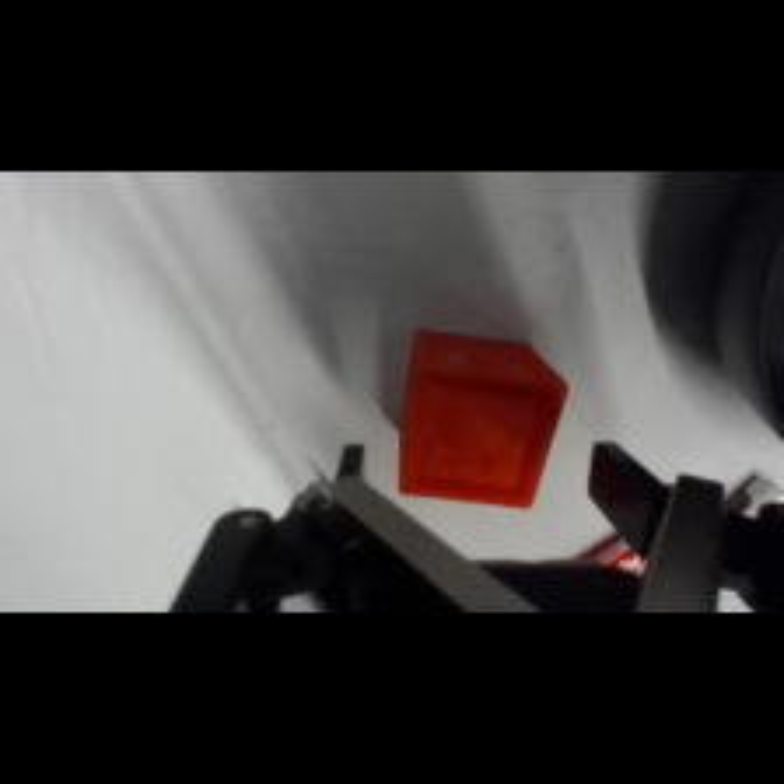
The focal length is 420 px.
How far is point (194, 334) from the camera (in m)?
0.199
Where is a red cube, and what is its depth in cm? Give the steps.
Location: (481, 421)
Edge pixels: (408, 412), (554, 431)
Apparent span = √((554 - 408)² + (431 - 412)²) = 147 px
True span ≈ 5.6 cm
Depth = focal length · true span / apparent span = 420 · 5.6 / 147 = 16.0 cm
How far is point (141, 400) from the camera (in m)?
0.213
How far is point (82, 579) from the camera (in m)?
0.258
